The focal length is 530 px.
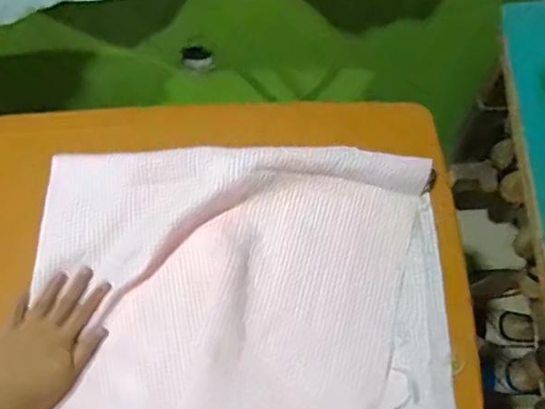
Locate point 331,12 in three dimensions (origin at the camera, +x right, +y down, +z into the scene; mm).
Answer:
(99, -320, 940)

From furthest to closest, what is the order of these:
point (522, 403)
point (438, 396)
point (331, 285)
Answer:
point (522, 403) → point (331, 285) → point (438, 396)

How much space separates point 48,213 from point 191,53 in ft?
1.715

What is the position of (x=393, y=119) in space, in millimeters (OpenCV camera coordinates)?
(151, -104, 677)

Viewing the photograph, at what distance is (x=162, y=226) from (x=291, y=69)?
57.0 centimetres

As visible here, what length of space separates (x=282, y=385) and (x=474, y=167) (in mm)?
739

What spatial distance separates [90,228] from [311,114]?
0.305 metres

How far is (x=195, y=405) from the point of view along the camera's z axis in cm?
49.2

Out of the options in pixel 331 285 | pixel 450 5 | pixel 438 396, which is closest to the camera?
pixel 438 396

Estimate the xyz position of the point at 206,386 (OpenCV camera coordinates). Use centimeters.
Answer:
(-6.4, 17.8, 50.0)

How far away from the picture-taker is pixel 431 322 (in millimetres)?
524

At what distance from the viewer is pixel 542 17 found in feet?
2.554

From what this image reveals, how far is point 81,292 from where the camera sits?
552 millimetres

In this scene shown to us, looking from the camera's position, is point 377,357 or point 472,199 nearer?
point 377,357

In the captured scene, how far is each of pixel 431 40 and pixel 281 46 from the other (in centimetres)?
26.4

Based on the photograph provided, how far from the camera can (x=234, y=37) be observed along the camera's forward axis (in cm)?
99.2

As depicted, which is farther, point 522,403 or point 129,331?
point 522,403

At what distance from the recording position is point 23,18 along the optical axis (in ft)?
2.877

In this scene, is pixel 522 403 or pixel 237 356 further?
pixel 522 403

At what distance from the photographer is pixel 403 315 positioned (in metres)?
0.530

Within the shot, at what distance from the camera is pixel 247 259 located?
557mm

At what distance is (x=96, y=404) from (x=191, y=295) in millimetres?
139

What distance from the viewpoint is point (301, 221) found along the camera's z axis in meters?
0.578
